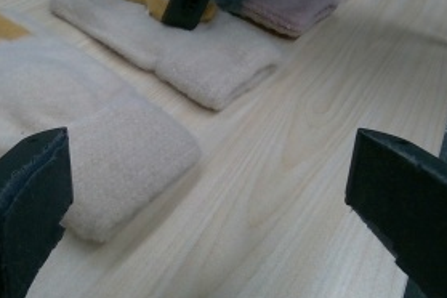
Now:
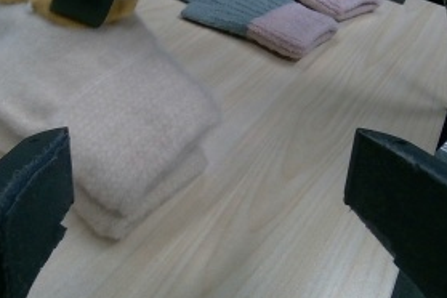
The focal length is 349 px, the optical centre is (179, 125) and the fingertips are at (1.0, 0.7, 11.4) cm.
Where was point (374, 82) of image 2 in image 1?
[378, 59]
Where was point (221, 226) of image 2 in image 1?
[218, 222]
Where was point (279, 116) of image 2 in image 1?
[278, 99]
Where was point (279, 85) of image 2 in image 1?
[277, 65]
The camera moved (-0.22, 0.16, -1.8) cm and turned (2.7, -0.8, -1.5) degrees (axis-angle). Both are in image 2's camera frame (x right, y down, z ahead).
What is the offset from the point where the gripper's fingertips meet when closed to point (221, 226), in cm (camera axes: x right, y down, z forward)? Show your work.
Match in image 1: (218, 222)
Lens distortion: small
With the camera's turn undone = (218, 222) rotated by (-2.7, 0.8, 1.5) degrees = (221, 241)
Shift in y = 241 − 226 = 15 px
Pixels from centre = 241 − 125 = 116 px
Depth = (focal length × move down − pixels from centre × move ahead) / shift = (349 × 0.16 − 116 × (-1.8)) / 15 = (55.84 − (-208.8)) / 15 = 264.64 / 15 = 17.6 cm
Right of the camera = (x − centre x) × depth / focal length = (221 − 179) × 17.6 / 349 = 2.1 cm
Down from the camera = (y − centre y) × depth / focal length = (226 − 125) × 17.6 / 349 = 5.1 cm
Offset = (right, down, depth) − fingertips = (2.1, 5.1, 17.6) − (1.0, 0.7, 11.4) = (1.1, 4.4, 6.2) cm
Is that point where the fingertips would close? no
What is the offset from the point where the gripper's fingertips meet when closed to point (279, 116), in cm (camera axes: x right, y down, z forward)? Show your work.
Match in image 1: (278, 99)
Lens distortion: small
With the camera's turn undone = (278, 99) rotated by (-2.7, 0.8, 1.5) degrees = (283, 118)
Shift in x = 283 − 279 = 4 px, too small to triangulate
Depth by eye ≈ 24.0 cm
Right of the camera = (x − centre x) × depth / focal length = (279 − 179) × 24.0 / 349 = 6.9 cm
Down from the camera = (y − centre y) × depth / focal length = (116 − 125) × 24.0 / 349 = -0.6 cm
Offset = (right, down, depth) − fingertips = (6.9, -0.6, 24.0) − (1.0, 0.7, 11.4) = (5.9, -1.3, 12.6) cm
Is that point where the fingertips would close? no
